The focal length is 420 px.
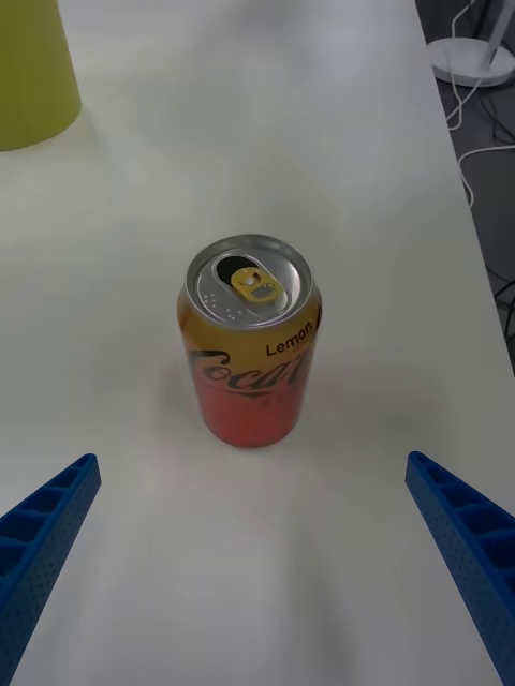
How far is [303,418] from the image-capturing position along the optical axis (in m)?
0.27

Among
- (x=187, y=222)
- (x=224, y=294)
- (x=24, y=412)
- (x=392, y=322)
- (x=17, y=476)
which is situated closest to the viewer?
(x=224, y=294)

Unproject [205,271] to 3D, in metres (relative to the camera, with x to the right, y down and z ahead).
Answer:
(-0.022, -0.032, 0.185)

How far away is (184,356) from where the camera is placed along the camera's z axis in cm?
30.1

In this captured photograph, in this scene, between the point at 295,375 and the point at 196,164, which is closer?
the point at 295,375

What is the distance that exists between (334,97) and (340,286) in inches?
12.36

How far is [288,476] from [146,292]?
182 millimetres

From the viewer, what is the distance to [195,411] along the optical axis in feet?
0.91

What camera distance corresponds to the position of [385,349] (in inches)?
12.00

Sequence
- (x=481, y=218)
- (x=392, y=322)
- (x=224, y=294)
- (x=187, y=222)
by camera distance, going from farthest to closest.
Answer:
1. (x=481, y=218)
2. (x=187, y=222)
3. (x=392, y=322)
4. (x=224, y=294)

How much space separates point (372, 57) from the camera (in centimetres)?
57.5

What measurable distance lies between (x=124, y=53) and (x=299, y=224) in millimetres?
430

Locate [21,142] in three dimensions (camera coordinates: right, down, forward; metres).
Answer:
(-0.253, -0.220, 0.451)

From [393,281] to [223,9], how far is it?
620mm

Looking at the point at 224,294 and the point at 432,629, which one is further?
the point at 432,629

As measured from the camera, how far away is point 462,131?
198.9 cm

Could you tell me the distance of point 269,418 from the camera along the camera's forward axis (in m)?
0.23

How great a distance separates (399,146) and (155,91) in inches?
12.15

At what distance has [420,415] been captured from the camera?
0.28m

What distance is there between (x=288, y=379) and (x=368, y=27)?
26.79 inches

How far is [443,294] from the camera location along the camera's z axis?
1.100 ft

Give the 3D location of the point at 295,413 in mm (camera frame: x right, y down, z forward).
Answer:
(23, 40, 246)

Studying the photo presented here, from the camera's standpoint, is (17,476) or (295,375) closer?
(295,375)
